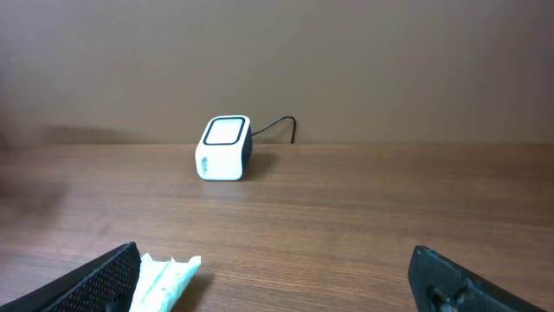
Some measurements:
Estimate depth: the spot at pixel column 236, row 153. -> approximately 0.496 meters
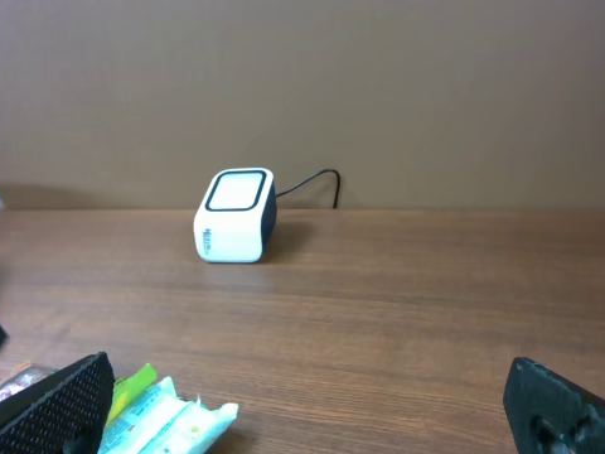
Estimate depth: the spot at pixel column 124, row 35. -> approximately 0.601 meters
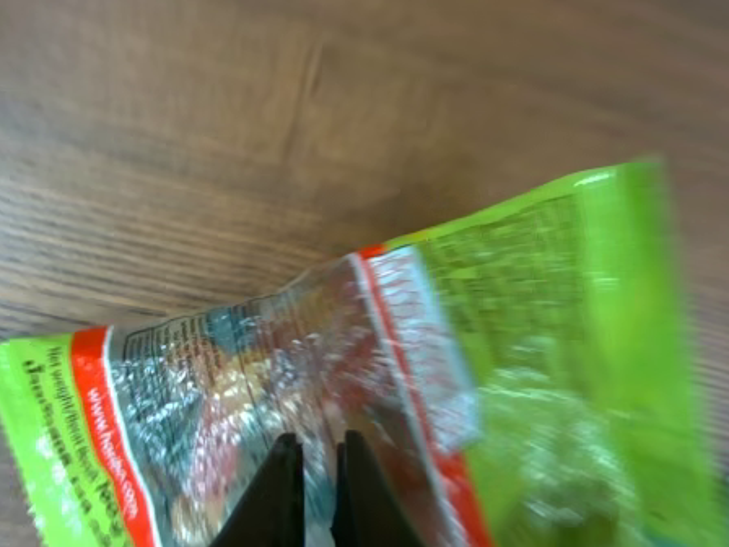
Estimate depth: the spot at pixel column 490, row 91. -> approximately 0.169 meters
